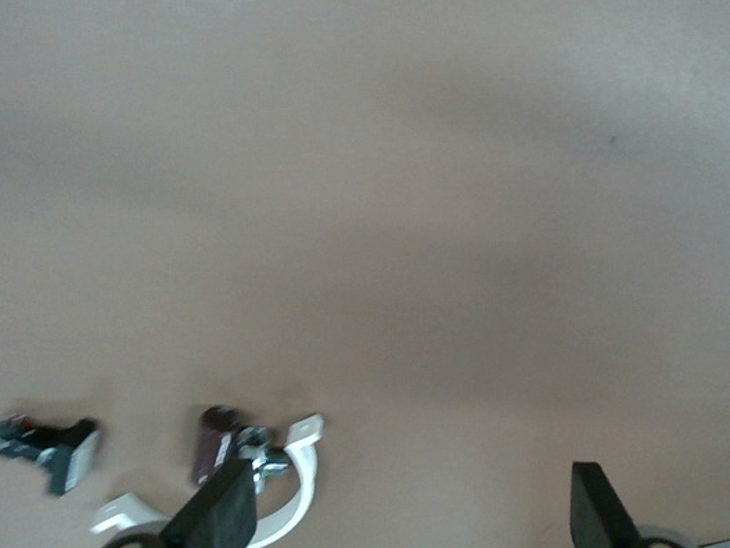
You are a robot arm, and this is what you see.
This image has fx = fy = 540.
my fingertips and the white curved clip, less than 90 cm apart? Write 1 for yes and 0 for no.
Answer: 1
